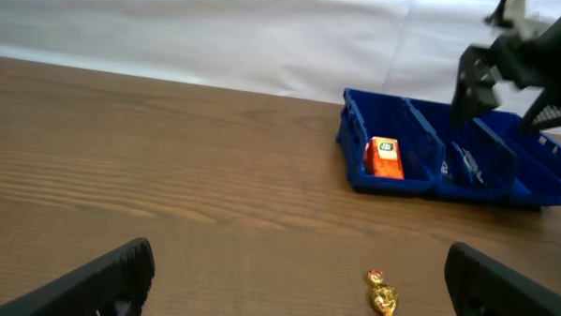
Side offset from my fingertips to the gold candy located at (384, 293)? [centimeters]
Answer: 7 to the right
Along the direction of approach, how far does the gold candy located at (384, 293) lie ahead of the tips? [centimeters] Leave out the unit.
Answer: 11
How far left or right should I steer the arm to line up with the orange candy located at (381, 155)? [centimeters]
Answer: 10 to the right
what is distance of the orange candy located at (381, 155) to the camera
[centimeters] Leave out the unit.
Answer: 39
